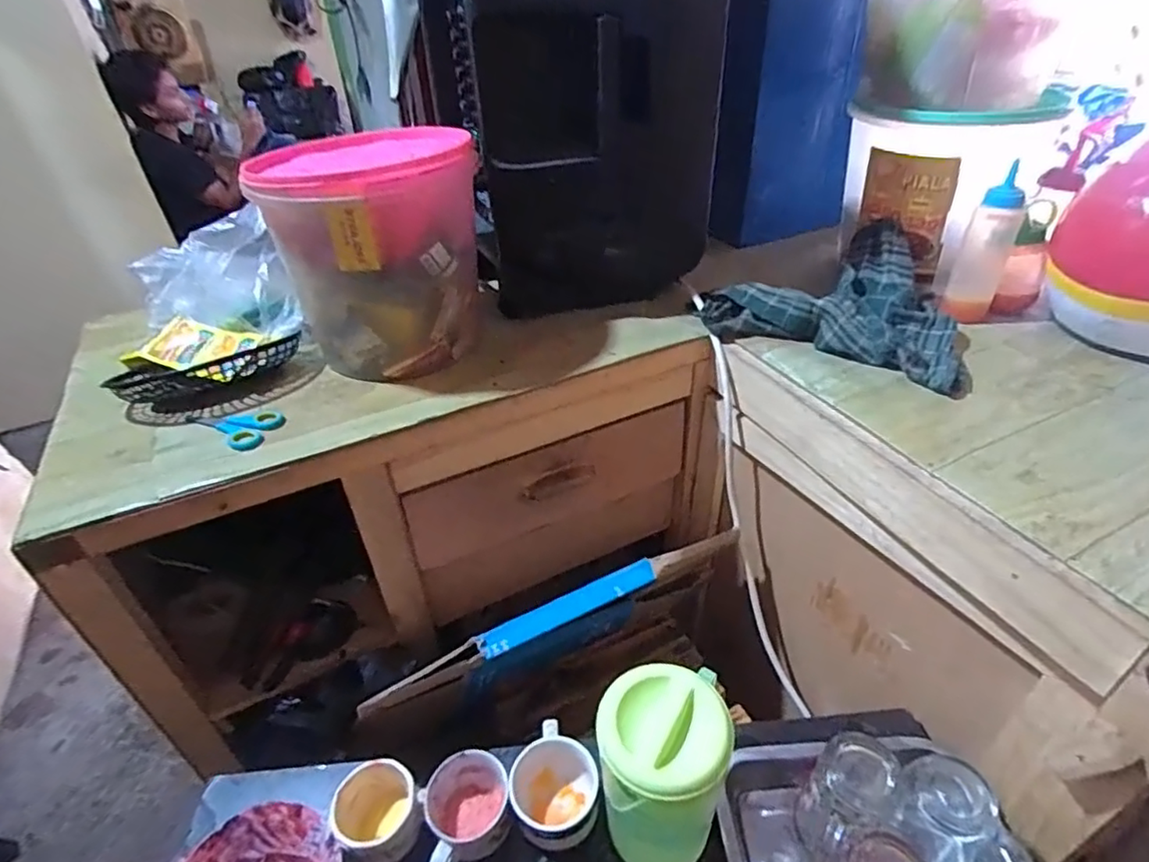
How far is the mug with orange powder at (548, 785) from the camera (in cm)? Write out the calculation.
Endpoints: (555, 719), (555, 851)
True size ≈ 13.6 cm
Apparent size = 851 − 719 = 132 px
Focal length ≈ 620 px
Distance from the camera = focal length × true size / apparent size = 620 × 13.6 / 132 = 63.9 cm
